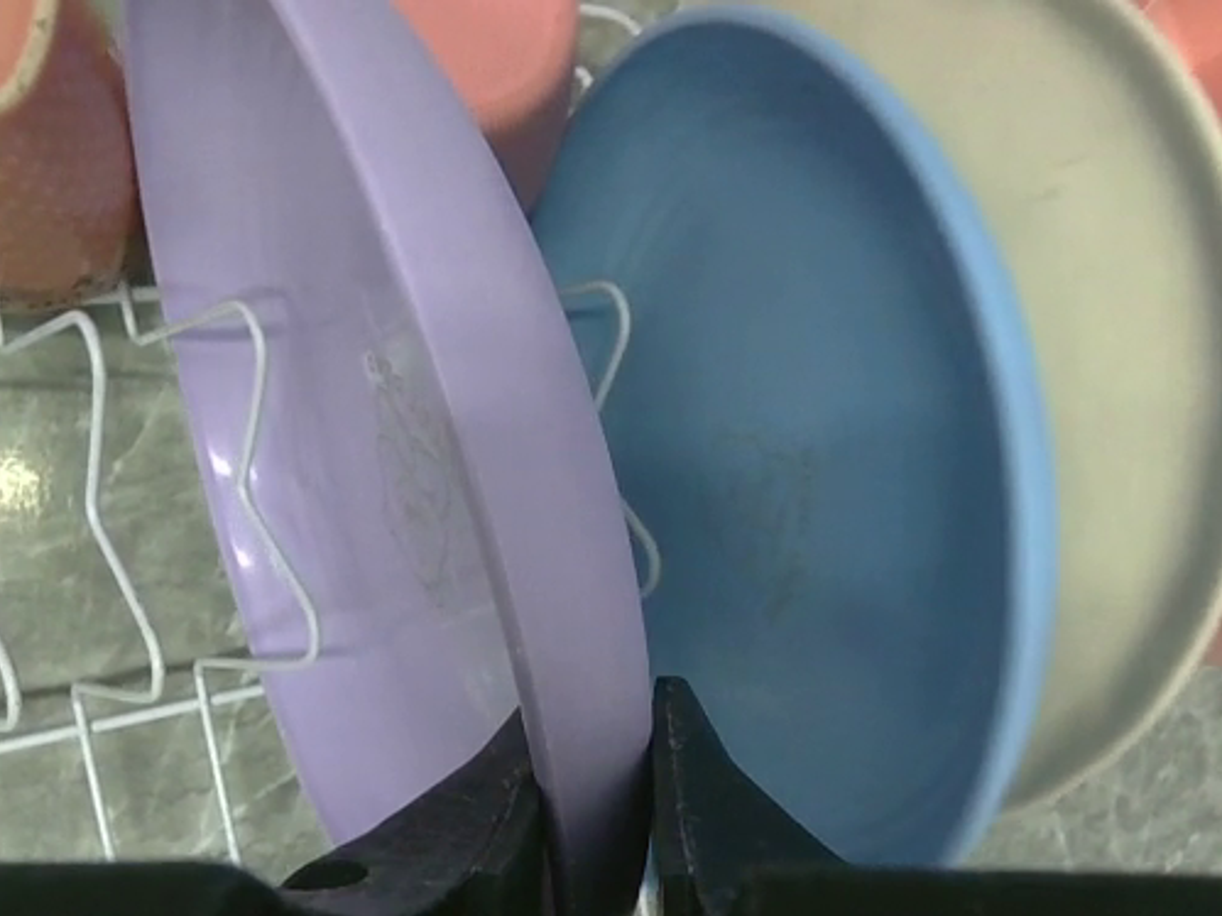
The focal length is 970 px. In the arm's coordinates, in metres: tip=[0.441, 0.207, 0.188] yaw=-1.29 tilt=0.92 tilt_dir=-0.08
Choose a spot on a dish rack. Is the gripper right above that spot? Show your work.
Dish rack: pixel (59, 723)
Spot straight below the gripper: (407, 619)
Offset right in the image ≈ -0.097 m
Offset up in the image ≈ -0.027 m
Image right, in the arm's axes = (cos(yaw), sin(yaw)) = (cos(-1.29), sin(-1.29)) = (0.277, -0.961)
Image up, in the arm's axes = (-sin(yaw), cos(yaw)) = (0.961, 0.277)
Move = offset right · image right + offset up · image up = -0.097 · (0.277, -0.961) + (-0.027) · (0.961, 0.277) = (-0.053, 0.086) m
Target = tip + move = (0.441, 0.207) + (-0.053, 0.086) = (0.388, 0.293) m
Distance to move = √((-0.053)² + 0.086²) = 0.101 m
Lined up (within 0.02 m)? 0.101 ≥ 0.02, so no
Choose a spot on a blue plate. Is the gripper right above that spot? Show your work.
Blue plate: pixel (828, 429)
Spot straight below the gripper: (407, 619)
Offset right in the image ≈ 0.059 m
Offset up in the image ≈ 0.047 m
Image right, in the arm's axes = (cos(yaw), sin(yaw)) = (cos(-1.29), sin(-1.29)) = (0.277, -0.961)
Image up, in the arm's axes = (-sin(yaw), cos(yaw)) = (0.961, 0.277)
Move = offset right · image right + offset up · image up = 0.059 · (0.277, -0.961) + 0.047 · (0.961, 0.277) = (0.062, -0.044) m
Target = tip + move = (0.441, 0.207) + (0.062, -0.044) = (0.503, 0.163) m
Distance to move = √(0.062² + (-0.044)²) = 0.076 m
Lined up (within 0.02 m)? 0.076 ≥ 0.02, so no
